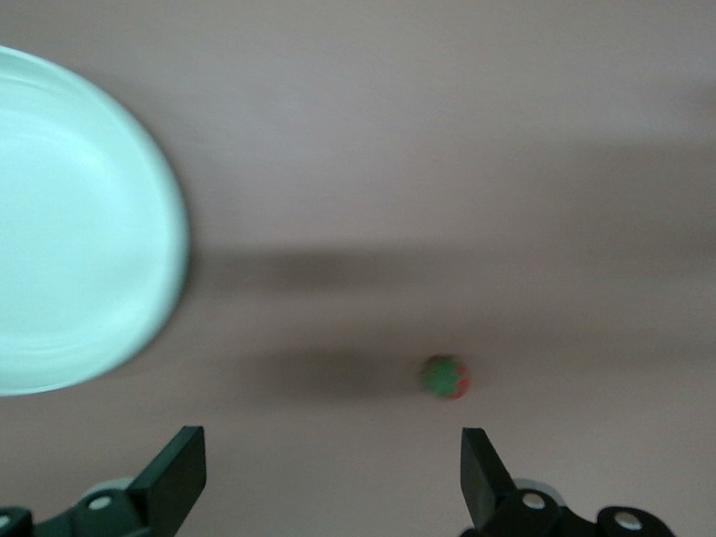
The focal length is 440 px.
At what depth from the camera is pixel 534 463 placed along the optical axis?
355 mm

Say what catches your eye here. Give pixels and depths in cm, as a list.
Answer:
- plate (67,223): 26.2 cm
- berry (446,377): 30.9 cm

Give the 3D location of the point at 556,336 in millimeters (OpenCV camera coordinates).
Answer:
(152, 49, 336)

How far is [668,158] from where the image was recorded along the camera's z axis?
32.2cm

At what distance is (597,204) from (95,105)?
0.336 metres

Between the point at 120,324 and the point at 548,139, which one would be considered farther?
the point at 548,139

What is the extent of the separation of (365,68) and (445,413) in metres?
0.254

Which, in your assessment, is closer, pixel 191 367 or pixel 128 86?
pixel 128 86

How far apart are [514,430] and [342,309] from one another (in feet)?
0.569

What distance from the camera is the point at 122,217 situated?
0.864 ft

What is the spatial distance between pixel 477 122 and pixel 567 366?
202mm

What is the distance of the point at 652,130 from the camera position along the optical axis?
0.316 meters

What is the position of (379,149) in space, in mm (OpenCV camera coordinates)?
(12, -83, 289)

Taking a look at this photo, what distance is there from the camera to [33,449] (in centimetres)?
29.2

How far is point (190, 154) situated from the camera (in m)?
0.272

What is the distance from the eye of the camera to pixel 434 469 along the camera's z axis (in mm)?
342

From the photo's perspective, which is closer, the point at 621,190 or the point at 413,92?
the point at 413,92

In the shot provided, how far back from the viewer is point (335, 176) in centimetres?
28.8
